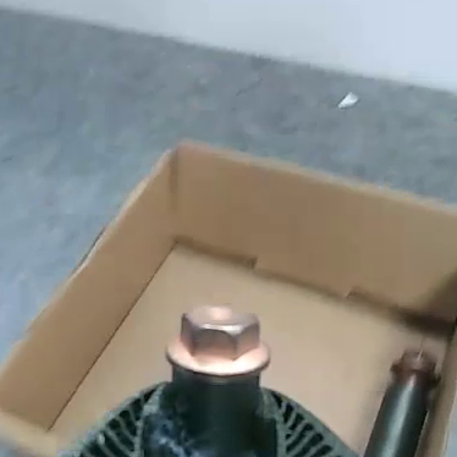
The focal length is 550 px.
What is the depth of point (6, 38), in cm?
45.5
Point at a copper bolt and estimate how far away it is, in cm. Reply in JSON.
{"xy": [220, 342], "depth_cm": 10.1}
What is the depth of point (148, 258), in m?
0.277
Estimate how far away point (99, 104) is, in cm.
38.8
